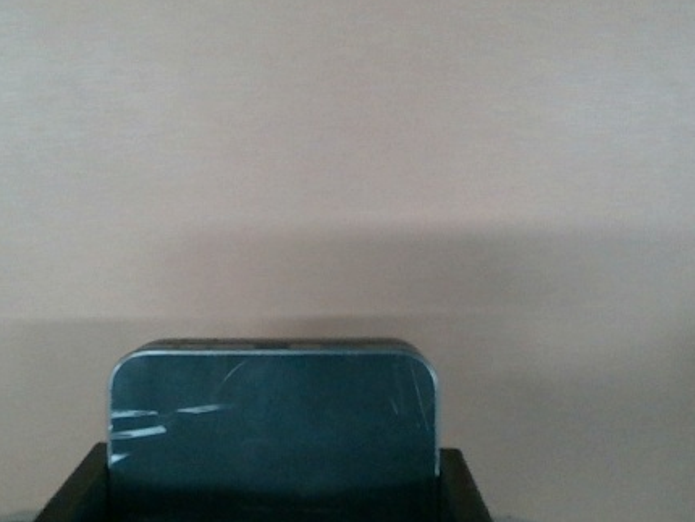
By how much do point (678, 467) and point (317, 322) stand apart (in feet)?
0.51

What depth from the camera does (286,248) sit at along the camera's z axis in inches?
8.78

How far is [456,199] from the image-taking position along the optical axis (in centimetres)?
22.8

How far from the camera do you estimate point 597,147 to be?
23.2cm

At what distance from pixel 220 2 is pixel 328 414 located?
148 mm

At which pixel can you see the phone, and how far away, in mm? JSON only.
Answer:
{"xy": [272, 427], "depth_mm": 134}

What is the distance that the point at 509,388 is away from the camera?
24.0 centimetres

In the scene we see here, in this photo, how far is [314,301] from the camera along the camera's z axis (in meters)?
0.23

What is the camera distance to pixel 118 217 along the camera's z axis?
0.21 m

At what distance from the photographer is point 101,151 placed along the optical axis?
21.1cm

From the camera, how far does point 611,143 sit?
23.3 centimetres

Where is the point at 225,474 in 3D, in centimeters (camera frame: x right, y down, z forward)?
(-2.6, 4.6, 13.4)

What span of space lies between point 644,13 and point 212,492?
0.712 feet

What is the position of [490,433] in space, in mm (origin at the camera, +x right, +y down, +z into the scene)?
(54, 66, 242)

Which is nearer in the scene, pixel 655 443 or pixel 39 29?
pixel 39 29

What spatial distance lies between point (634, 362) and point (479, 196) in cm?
9.0

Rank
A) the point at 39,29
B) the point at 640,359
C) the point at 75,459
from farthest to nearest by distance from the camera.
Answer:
the point at 640,359
the point at 75,459
the point at 39,29

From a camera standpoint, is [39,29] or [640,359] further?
[640,359]
